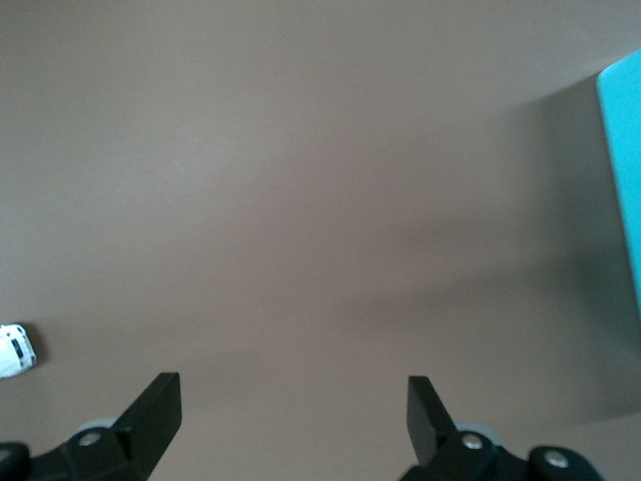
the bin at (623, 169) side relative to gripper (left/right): Right
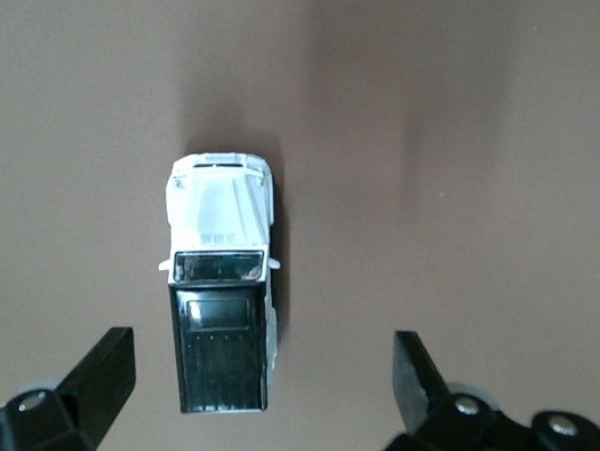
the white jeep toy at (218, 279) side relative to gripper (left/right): Left
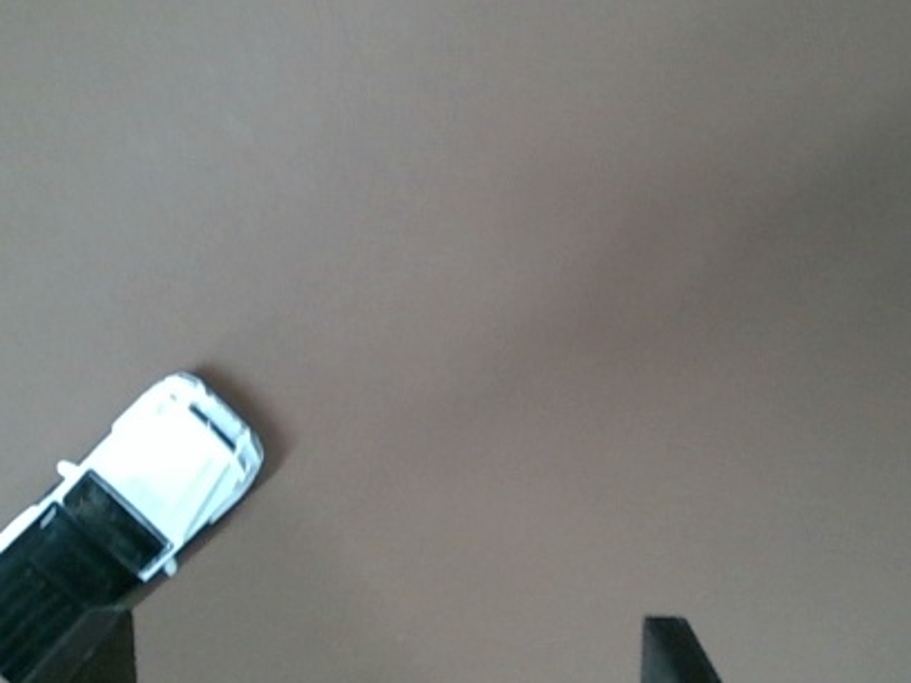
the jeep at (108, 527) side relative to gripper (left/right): Left
